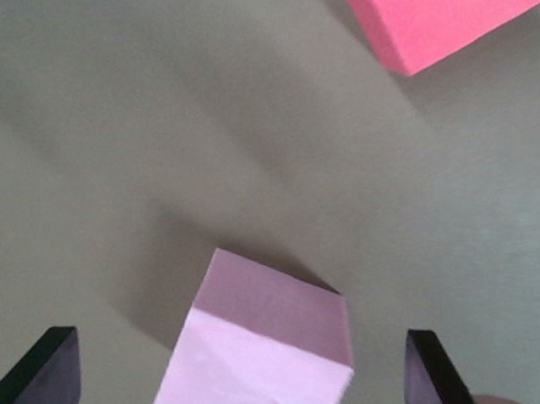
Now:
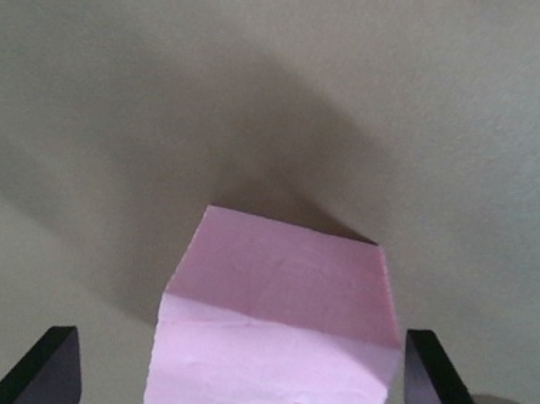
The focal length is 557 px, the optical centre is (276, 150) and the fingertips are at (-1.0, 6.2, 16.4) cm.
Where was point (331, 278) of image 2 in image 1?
[306, 313]
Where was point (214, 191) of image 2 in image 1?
[220, 239]
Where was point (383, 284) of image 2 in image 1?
[342, 322]
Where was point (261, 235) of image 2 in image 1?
[256, 276]
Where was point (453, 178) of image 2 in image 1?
[402, 251]
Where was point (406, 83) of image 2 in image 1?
[376, 178]
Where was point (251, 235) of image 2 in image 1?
[249, 275]
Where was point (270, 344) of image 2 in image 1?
[261, 354]
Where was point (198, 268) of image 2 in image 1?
[213, 292]
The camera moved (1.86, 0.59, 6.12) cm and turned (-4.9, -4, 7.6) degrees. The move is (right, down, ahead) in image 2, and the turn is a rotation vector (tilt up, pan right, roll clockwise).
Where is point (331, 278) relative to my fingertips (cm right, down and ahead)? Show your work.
Match in image 1: (306, 313)
Lens distortion: small
Without the rotation = (306, 313) rotated by (4.9, 4, -7.6) degrees = (362, 256)
Parallax in x = 362 - 331 = 31 px
Pixels from centre = 362 - 276 = 86 px
Depth = (focal length × move right - pixels from centre × move ahead) / parallax = (557 × 1.86 - 86 × 6.12) / 31 = (1036.02 - 526.32) / 31 = 509.7 / 31 = 16.4 cm
Right of the camera = (x - centre x) × depth / focal length = (331 - 276) × 16.4 / 557 = 1.6 cm
Down from the camera = (y - centre y) × depth / focal length = (278 - 150) × 16.4 / 557 = 3.8 cm
Offset = (right, down, depth) - fingertips = (1.6, 3.8, 16.4) - (-1.0, 6.2, 16.4) = (2.6, -2.4, 0.0) cm
Would the fingertips close on that exact spot? no
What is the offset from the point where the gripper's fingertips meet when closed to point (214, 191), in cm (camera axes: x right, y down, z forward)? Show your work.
Match in image 1: (220, 239)
Lens distortion: small
Without the rotation = (220, 239) rotated by (4.9, 4, -7.6) degrees = (268, 195)
Parallax in x = 268 - 214 = 54 px
Pixels from centre = 268 - 276 = -8 px
Depth = (focal length × move right - pixels from centre × move ahead) / parallax = (557 × 1.86 - (-8) × 6.12) / 54 = (1036.02 - (-48.96)) / 54 = 1084.98 / 54 = 20.1 cm
Right of the camera = (x - centre x) × depth / focal length = (214 - 276) × 20.1 / 557 = -2.2 cm
Down from the camera = (y - centre y) × depth / focal length = (191 - 150) × 20.1 / 557 = 1.5 cm
Offset = (right, down, depth) - fingertips = (-2.2, 1.5, 20.1) - (-1.0, 6.2, 16.4) = (-1.2, -4.7, 3.7) cm
Would the fingertips close on that exact spot? no
